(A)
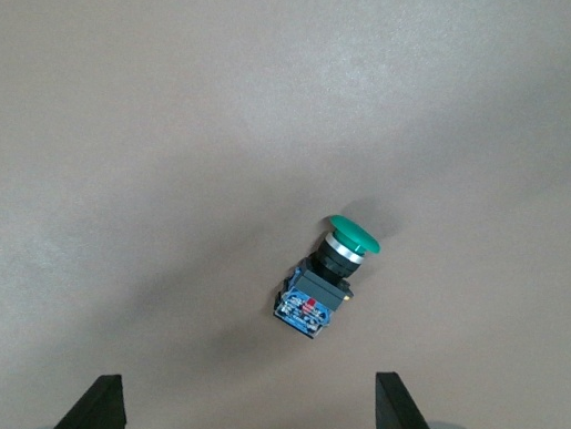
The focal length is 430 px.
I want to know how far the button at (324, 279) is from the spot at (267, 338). Straight line: 0.073 meters.
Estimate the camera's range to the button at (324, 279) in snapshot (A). Close to 0.279 meters.
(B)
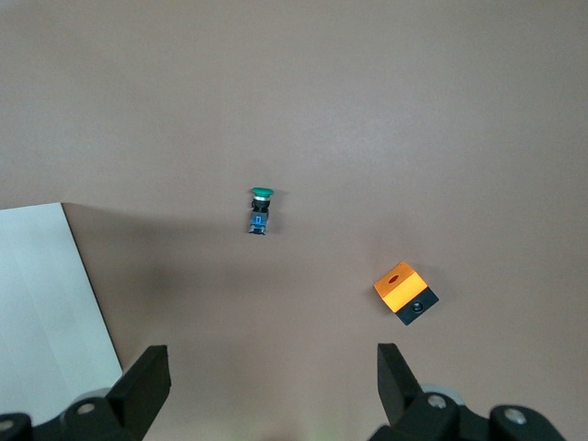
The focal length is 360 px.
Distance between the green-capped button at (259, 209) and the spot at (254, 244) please Estimated: 0.074 meters.
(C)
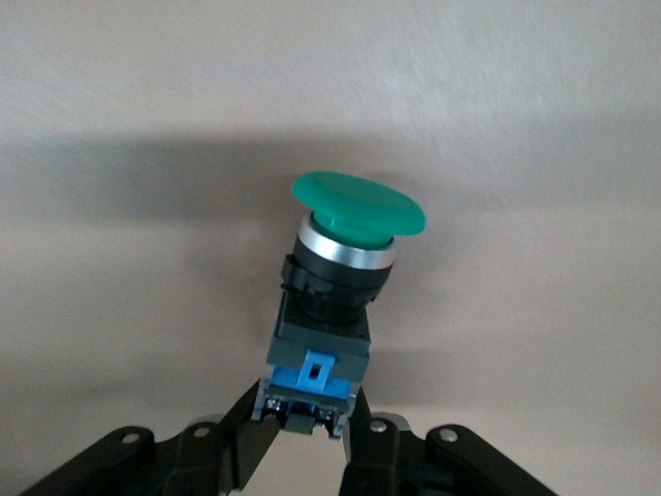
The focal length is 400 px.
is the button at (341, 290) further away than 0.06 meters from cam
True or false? True
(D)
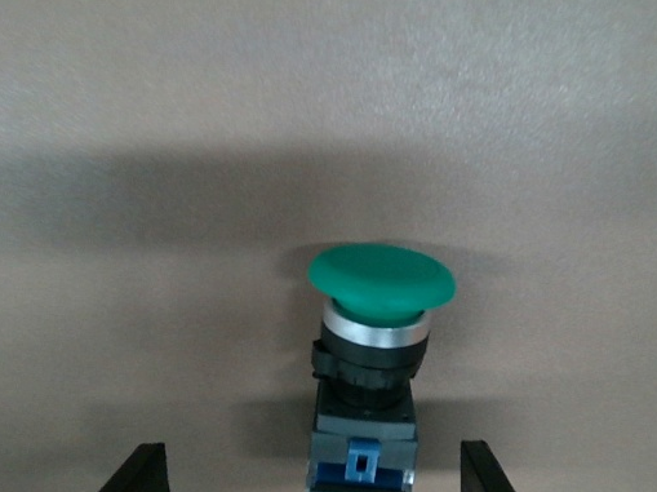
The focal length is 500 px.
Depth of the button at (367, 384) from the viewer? It's 0.130 meters away.
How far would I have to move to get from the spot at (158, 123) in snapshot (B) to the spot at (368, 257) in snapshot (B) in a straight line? ~0.449 meters
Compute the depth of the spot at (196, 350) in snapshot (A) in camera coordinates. 0.317 meters, roughly.
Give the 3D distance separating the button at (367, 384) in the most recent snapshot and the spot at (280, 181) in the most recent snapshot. Just about 0.064 meters.
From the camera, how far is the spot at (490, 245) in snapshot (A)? Its depth is about 0.302 meters.
